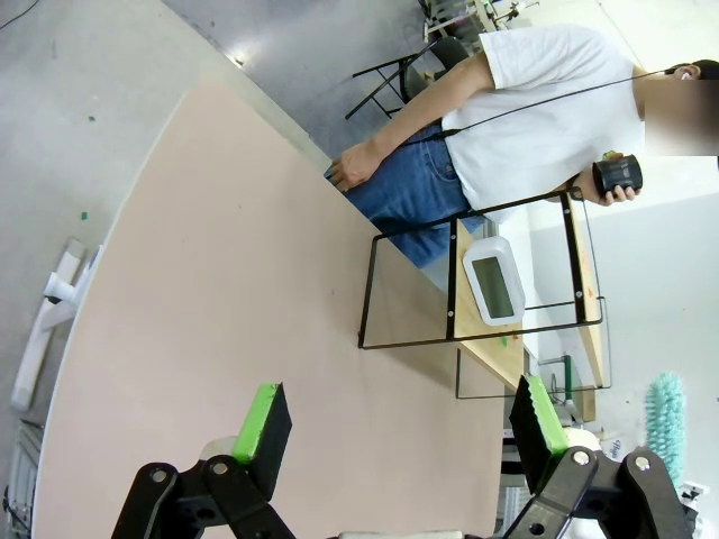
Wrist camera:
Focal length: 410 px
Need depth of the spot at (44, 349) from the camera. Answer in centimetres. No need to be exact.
85 centimetres.
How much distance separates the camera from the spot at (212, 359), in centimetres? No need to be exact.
41 centimetres.
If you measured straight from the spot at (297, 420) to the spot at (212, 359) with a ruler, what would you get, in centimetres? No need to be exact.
15 centimetres.
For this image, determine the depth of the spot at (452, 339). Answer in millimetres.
543 millimetres.
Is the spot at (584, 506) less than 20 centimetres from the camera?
Yes.
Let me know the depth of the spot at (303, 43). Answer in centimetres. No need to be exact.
222 centimetres.
